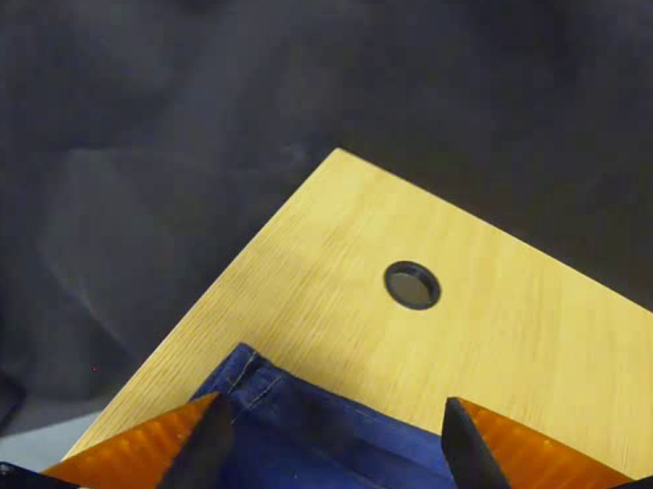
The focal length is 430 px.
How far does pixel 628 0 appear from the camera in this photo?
8.40 inches

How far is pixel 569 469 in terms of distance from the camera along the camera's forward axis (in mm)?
86

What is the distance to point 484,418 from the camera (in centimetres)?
12.7

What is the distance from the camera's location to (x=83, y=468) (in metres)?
0.086

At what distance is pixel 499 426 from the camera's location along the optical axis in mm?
120

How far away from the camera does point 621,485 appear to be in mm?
65

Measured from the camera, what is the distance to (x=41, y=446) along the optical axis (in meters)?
0.812
